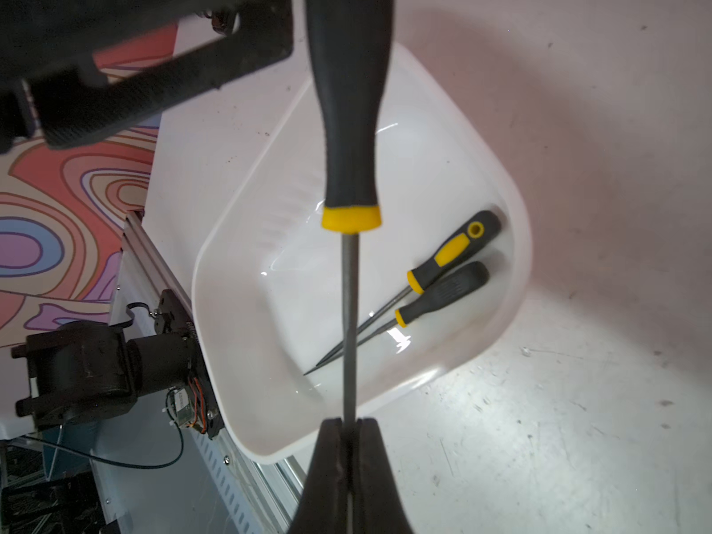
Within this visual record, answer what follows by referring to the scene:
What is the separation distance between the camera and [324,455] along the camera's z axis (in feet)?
0.25

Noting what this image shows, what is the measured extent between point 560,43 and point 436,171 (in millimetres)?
84

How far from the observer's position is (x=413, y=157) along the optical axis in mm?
204

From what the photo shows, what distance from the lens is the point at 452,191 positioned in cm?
18.8

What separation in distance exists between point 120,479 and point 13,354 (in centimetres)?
45.2

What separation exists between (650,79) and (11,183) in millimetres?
698

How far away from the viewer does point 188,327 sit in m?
0.39

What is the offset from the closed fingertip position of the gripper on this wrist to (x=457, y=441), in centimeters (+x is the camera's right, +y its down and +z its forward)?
(6.4, 5.2, 9.4)

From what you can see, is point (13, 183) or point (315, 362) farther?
point (13, 183)

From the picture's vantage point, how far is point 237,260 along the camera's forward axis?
26.9 cm

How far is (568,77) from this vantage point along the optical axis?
153mm

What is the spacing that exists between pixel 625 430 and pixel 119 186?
687 mm

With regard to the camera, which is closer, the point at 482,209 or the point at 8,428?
the point at 482,209

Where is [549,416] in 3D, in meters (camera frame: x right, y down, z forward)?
(0.103, 0.074, 0.159)

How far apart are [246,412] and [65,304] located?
1.826 ft

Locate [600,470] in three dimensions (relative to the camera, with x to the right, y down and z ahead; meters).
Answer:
(0.120, 0.093, 0.147)

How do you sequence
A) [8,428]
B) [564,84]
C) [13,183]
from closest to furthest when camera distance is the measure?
[564,84]
[8,428]
[13,183]

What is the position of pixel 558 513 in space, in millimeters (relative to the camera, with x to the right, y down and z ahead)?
(107, 121, 158)

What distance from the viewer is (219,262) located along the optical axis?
26.0 cm

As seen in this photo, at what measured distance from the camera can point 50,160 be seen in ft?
1.46

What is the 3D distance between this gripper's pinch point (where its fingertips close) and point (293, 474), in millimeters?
232

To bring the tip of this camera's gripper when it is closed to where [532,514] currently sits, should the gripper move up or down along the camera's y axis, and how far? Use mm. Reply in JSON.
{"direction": "down", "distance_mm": 76}

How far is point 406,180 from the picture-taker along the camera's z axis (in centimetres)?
20.7

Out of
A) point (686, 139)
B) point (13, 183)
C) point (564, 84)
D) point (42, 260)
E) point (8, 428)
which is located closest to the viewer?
point (686, 139)

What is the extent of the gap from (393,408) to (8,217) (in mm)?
614

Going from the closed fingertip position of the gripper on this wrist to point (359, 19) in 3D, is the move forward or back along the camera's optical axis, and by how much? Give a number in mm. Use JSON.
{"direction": "back", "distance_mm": 43}

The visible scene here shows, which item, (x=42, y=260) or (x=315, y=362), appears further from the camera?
(x=42, y=260)
